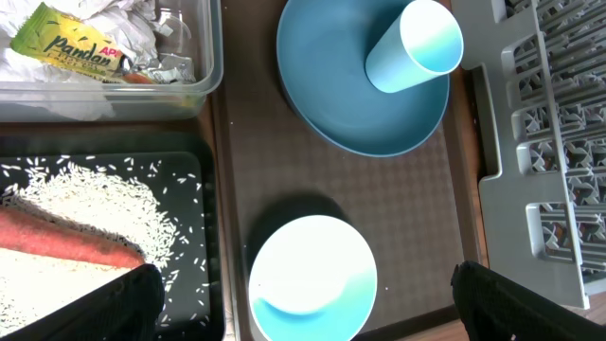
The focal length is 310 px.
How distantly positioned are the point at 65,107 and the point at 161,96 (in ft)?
0.257

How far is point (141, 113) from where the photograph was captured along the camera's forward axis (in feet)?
0.864

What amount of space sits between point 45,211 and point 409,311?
1.206ft

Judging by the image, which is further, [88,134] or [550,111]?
[550,111]

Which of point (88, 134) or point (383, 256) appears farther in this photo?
point (383, 256)

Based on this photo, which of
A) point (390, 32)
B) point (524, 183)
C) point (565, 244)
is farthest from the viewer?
point (524, 183)

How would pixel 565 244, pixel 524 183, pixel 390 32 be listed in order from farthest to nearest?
pixel 524 183
pixel 565 244
pixel 390 32

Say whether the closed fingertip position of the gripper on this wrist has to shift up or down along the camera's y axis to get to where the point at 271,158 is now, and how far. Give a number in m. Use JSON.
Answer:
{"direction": "up", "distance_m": 0.046}

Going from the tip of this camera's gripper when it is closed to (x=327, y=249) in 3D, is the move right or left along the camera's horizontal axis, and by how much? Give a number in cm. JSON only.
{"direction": "right", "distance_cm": 2.3}

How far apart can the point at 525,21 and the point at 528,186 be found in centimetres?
18.8

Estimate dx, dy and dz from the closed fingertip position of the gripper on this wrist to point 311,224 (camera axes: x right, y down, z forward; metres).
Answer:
(0.006, 0.016, 0.188)

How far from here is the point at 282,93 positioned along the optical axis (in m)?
0.329

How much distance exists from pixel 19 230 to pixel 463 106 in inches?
18.98

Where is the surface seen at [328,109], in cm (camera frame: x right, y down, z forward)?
(2.5, -6.8, 34.1)

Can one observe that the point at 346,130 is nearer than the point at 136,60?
No

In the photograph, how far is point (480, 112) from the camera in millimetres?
410

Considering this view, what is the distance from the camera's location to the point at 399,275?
13.76 inches

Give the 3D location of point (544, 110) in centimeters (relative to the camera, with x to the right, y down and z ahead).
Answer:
(26.4, -6.7, 33.5)

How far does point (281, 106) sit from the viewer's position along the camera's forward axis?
12.85 inches

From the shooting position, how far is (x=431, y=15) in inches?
12.19

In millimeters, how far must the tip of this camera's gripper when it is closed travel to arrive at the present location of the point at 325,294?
237

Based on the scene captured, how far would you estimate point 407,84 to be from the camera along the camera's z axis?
33.2cm

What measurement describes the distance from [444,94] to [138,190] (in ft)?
1.079

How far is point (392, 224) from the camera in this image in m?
0.355

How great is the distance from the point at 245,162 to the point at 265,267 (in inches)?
4.09

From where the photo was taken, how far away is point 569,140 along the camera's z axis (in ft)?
1.502

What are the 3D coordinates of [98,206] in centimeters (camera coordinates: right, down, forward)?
(-17.6, 3.0, 25.9)
